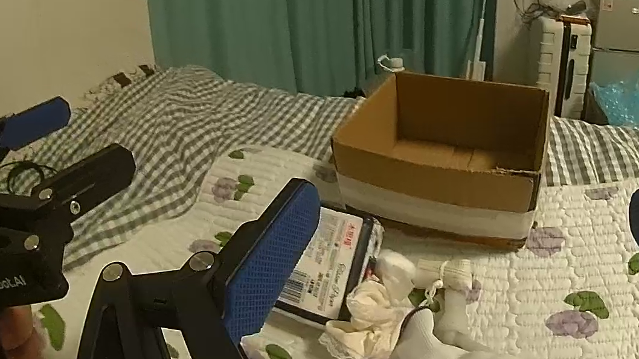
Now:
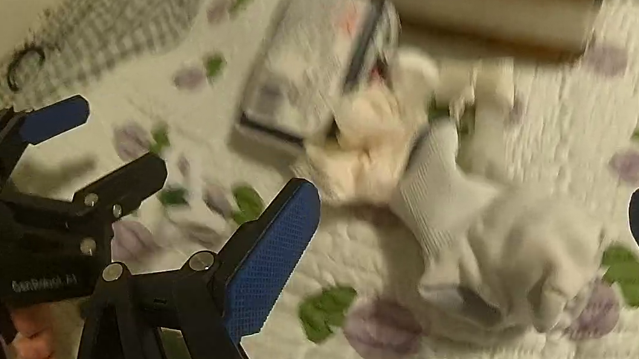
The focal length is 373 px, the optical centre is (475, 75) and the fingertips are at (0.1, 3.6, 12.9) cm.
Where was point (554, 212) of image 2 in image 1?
out of view
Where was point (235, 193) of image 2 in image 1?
[268, 351]
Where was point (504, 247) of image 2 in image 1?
out of view
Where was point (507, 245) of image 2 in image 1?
out of view
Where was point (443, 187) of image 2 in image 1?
[425, 350]
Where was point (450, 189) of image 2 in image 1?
[430, 350]
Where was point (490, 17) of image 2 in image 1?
[451, 223]
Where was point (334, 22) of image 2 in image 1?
[337, 237]
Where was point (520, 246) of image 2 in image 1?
out of view
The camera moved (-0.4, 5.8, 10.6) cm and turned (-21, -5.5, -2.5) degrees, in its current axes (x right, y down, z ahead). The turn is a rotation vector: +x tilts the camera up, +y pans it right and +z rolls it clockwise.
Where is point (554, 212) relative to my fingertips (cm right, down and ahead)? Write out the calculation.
Match in image 1: out of view, so can't triangulate
Depth by eye ~ 15.7 cm
Right of the camera ~ 3.6 cm
Down from the camera ~ 6.2 cm
Offset = (right, down, depth) - fingertips = (3.6, 6.2, 15.7) - (0.1, 3.6, 12.9) = (3.5, 2.6, 2.8) cm
Between the fingers? no
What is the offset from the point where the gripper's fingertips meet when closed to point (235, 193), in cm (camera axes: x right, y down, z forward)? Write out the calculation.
Match in image 1: (268, 351)
Lens distortion: too large to triangulate
Depth by eye ~ 21.4 cm
Right of the camera ~ -17.0 cm
Down from the camera ~ 8.4 cm
Offset = (right, down, depth) - fingertips = (-17.0, 8.4, 21.4) - (0.1, 3.6, 12.9) = (-17.1, 4.8, 8.5) cm
Between the fingers? no
